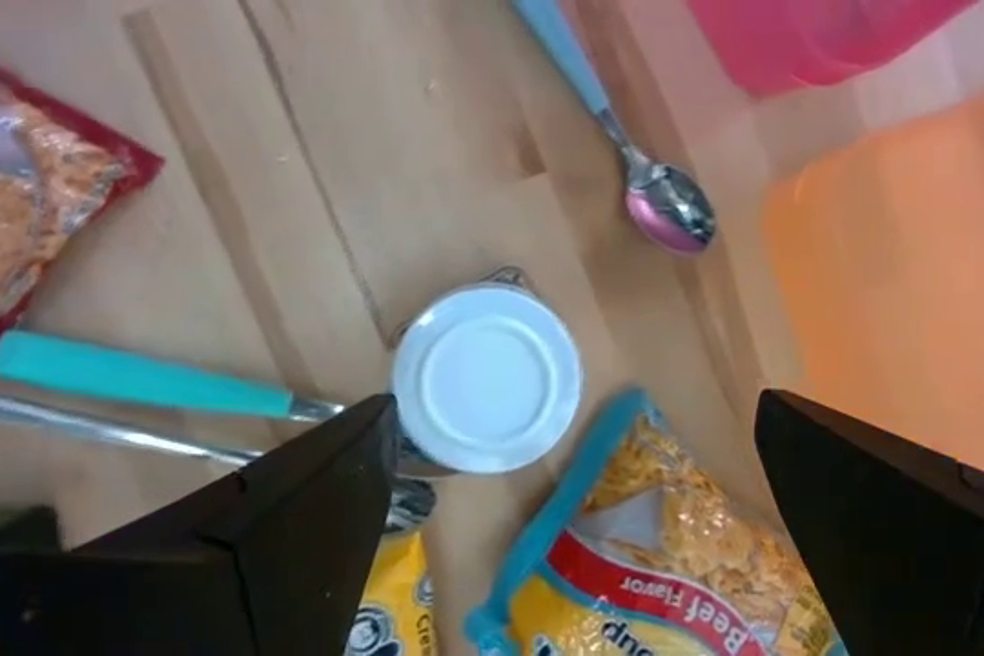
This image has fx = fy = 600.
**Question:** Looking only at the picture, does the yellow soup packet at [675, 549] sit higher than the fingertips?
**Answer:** nope

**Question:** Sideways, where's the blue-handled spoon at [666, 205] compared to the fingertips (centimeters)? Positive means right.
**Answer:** 4.1

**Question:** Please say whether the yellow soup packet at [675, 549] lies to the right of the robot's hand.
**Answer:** yep

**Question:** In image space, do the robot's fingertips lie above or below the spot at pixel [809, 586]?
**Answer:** above

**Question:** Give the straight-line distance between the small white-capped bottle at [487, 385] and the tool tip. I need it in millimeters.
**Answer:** 38

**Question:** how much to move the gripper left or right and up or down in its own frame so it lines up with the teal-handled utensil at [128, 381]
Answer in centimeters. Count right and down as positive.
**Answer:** -16.6, 4.4

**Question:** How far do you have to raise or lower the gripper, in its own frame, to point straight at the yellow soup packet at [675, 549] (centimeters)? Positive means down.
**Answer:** 10.0

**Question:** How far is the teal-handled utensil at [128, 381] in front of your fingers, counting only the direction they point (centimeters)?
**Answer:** 10.7

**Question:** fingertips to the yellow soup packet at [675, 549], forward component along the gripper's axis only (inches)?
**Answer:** 3.2

